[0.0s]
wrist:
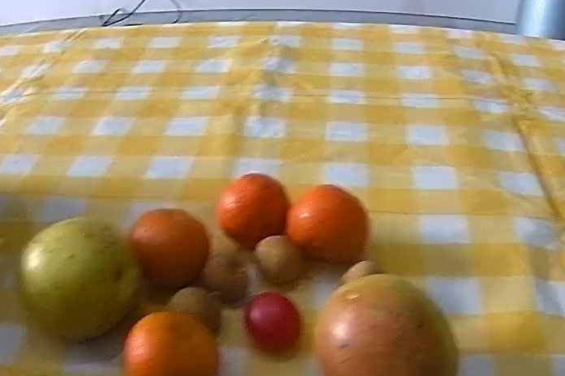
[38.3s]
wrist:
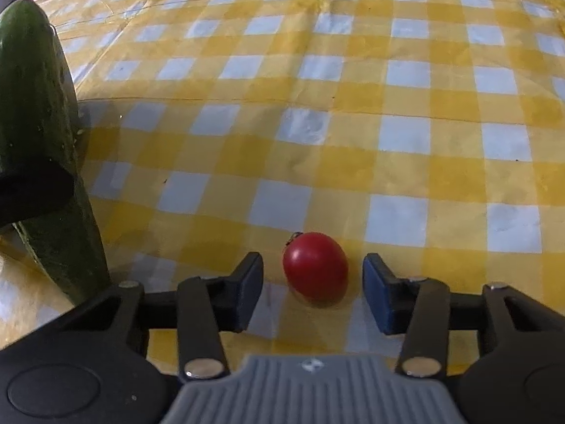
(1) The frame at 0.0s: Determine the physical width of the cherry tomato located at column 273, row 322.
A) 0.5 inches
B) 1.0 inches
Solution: B)
